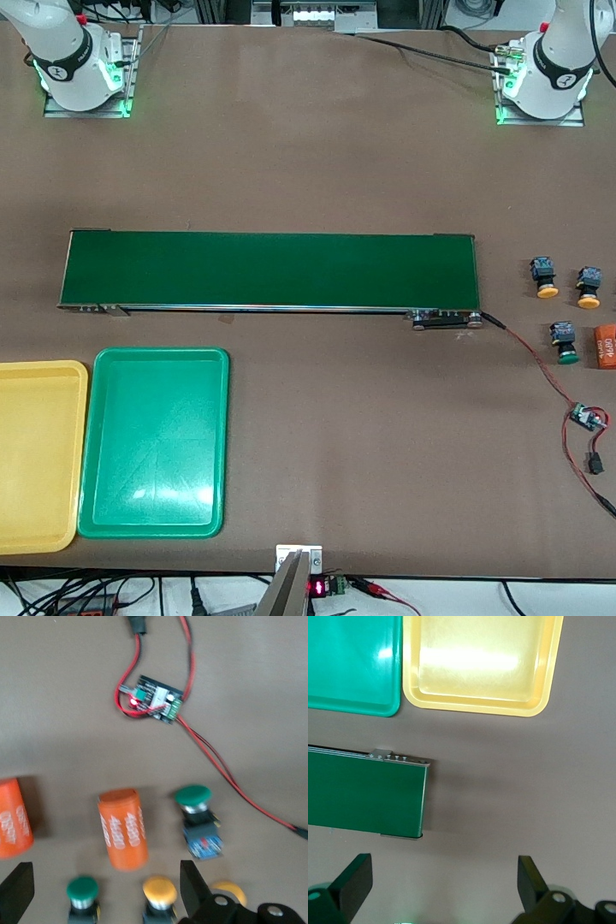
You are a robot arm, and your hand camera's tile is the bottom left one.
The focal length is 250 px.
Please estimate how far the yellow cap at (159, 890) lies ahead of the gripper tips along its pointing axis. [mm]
126 mm
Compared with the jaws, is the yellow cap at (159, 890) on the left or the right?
right
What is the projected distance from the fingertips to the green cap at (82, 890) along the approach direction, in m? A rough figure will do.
0.13 m
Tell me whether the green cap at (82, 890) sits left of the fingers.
yes
